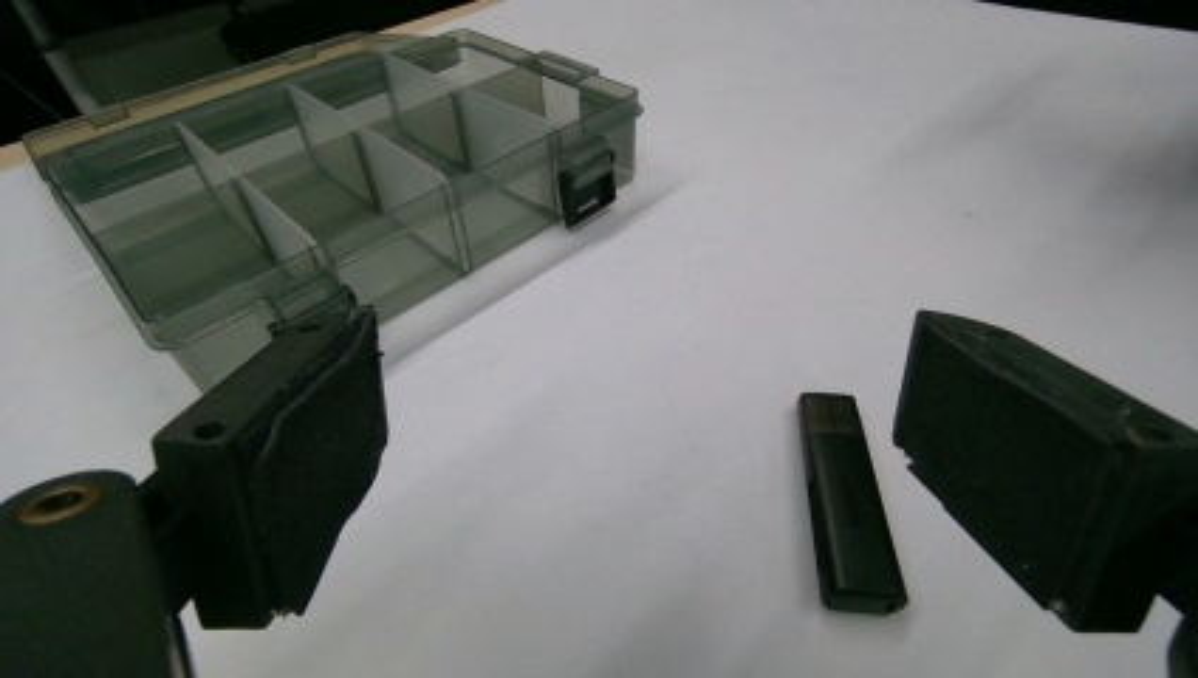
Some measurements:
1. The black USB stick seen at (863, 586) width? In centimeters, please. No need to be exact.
roughly 2 centimeters
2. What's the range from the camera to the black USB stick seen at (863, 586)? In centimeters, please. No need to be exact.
roughly 14 centimeters
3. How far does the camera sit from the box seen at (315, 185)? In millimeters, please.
roughly 286 millimeters
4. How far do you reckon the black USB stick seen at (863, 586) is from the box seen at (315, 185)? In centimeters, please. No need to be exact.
roughly 28 centimeters
